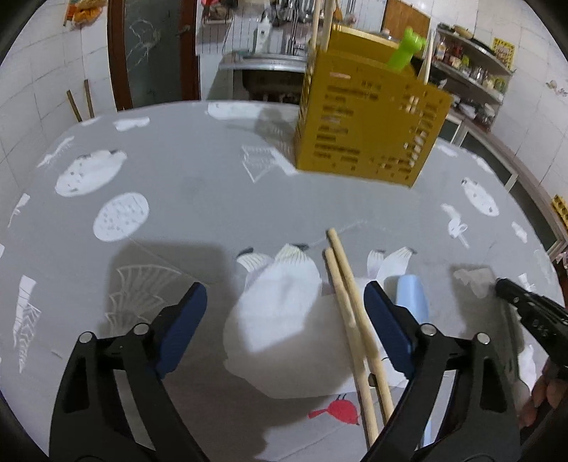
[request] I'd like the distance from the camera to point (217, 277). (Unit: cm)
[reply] 14.0 centimeters
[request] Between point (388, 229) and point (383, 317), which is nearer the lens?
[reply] point (383, 317)
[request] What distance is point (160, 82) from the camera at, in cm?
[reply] 105.2 centimeters
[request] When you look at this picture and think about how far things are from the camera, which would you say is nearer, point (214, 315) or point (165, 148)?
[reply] point (214, 315)
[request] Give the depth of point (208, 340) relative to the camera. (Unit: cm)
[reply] 11.2 centimeters
